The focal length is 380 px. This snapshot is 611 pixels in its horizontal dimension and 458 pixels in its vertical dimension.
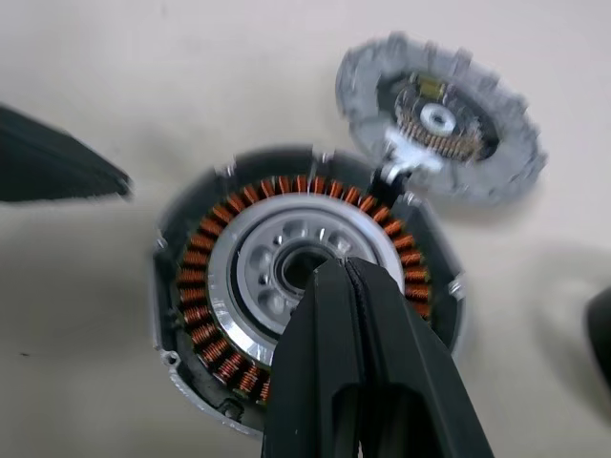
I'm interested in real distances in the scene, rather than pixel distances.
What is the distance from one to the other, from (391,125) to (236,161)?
0.061 m

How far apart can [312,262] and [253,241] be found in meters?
0.019

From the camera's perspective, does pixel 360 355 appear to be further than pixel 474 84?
No

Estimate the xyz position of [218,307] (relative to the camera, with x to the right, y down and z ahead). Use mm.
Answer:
(-23, 22, 105)

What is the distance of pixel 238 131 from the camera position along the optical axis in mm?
168

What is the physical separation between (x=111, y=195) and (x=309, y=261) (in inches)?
2.30

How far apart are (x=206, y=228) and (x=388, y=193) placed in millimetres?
62

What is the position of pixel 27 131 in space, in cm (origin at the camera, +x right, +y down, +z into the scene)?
(-6.6, -2.4, 9.0)

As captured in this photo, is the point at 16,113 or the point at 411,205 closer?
the point at 16,113

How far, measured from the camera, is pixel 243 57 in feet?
0.632

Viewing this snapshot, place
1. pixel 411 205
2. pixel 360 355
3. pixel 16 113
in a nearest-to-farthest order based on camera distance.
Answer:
pixel 360 355, pixel 16 113, pixel 411 205

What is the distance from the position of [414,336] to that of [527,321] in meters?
0.097

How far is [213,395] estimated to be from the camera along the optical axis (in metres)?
0.093

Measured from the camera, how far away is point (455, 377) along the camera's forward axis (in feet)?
0.201

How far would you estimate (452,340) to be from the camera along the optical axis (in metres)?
0.103

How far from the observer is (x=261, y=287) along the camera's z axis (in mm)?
109

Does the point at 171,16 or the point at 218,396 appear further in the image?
the point at 171,16

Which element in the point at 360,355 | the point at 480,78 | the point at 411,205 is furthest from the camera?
the point at 480,78

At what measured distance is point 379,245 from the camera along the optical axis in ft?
0.397

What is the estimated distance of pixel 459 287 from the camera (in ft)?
0.363

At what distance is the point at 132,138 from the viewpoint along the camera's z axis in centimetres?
15.9

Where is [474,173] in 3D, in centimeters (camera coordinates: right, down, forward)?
(6.4, -2.1, 14.1)

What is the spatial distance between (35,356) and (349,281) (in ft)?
0.325
